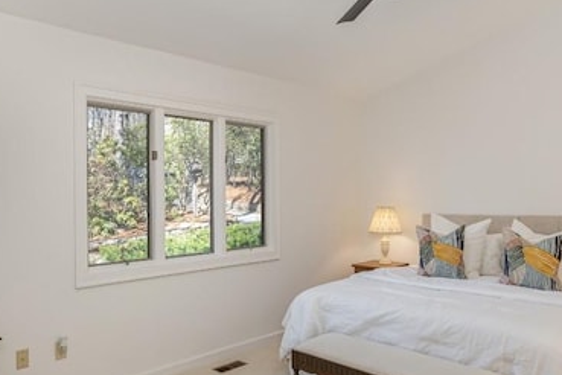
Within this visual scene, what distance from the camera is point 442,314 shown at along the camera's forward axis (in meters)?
2.71

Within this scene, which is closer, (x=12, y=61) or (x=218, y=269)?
(x=12, y=61)

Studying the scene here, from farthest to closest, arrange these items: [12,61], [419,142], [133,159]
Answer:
1. [419,142]
2. [133,159]
3. [12,61]

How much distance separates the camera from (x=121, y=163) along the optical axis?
352cm

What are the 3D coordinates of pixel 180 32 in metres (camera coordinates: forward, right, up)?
(3.46, -0.70, 1.07)

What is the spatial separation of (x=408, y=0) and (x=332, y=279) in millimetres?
2804

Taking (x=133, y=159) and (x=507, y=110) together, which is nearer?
(x=133, y=159)

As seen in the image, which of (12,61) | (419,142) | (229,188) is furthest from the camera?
(419,142)

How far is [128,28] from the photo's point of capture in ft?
10.8

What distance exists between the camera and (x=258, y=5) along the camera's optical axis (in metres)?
3.39

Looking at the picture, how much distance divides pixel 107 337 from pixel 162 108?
5.52 feet

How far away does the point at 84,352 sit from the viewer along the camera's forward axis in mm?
3150

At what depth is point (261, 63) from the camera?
4159 mm

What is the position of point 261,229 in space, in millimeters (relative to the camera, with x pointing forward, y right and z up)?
(4502, -181, -399)

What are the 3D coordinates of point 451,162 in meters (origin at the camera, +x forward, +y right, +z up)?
(4.81, 1.71, 0.24)

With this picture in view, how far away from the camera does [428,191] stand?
4.97 metres

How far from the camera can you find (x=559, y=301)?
2901 mm

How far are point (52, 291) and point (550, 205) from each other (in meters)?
3.99

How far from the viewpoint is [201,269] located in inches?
152

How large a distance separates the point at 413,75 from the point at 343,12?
1.67m

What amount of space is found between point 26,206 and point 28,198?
5cm

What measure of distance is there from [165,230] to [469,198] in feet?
9.53
